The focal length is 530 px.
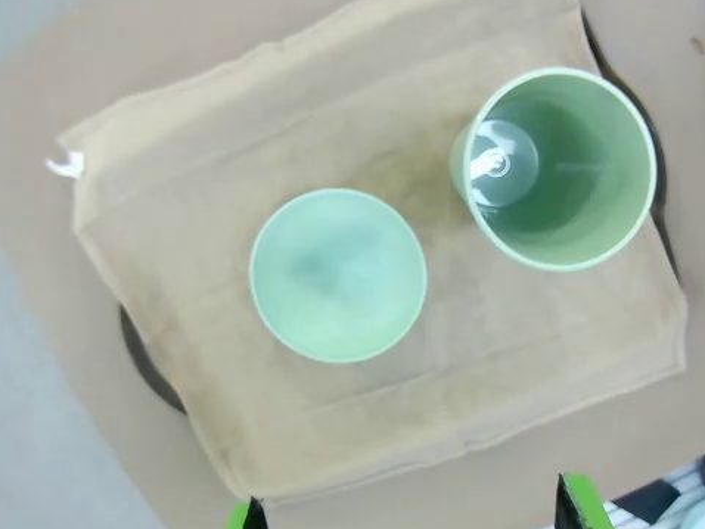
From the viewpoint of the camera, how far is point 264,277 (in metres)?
0.362

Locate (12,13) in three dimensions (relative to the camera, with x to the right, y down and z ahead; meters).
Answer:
(-0.275, -0.209, 0.340)

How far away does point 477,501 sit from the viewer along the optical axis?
18.12 inches

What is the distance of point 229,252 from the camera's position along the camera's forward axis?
1.273 ft

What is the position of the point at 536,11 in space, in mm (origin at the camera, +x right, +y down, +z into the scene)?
(135, -193, 357)

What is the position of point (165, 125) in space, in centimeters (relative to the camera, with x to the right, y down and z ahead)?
(-13.4, -10.1, 36.2)

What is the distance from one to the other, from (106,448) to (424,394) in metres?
0.286

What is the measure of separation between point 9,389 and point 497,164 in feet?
1.485

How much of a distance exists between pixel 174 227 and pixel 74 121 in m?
0.117

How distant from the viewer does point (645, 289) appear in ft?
1.342

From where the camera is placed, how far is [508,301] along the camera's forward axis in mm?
404

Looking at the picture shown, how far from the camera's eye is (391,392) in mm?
417

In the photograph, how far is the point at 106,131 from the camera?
0.361 metres

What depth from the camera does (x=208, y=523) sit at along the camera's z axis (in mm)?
451

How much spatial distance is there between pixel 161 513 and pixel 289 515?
12.5 centimetres

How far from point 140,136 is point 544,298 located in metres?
0.331

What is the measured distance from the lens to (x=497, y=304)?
40.4 cm

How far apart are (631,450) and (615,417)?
0.166 feet
